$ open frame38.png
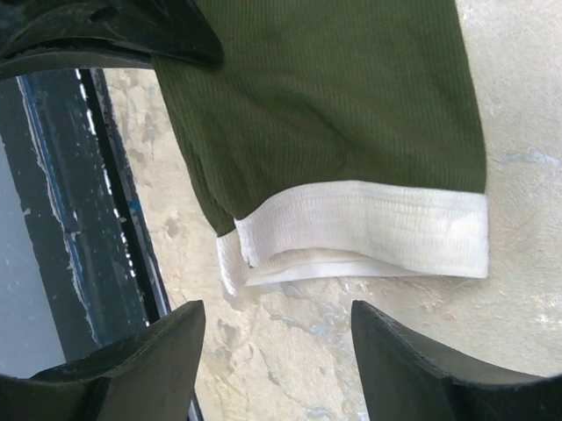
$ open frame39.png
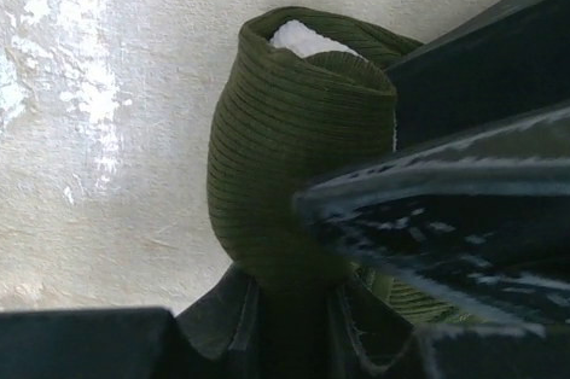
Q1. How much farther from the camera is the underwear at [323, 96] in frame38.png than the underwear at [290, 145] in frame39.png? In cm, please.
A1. 7.2cm

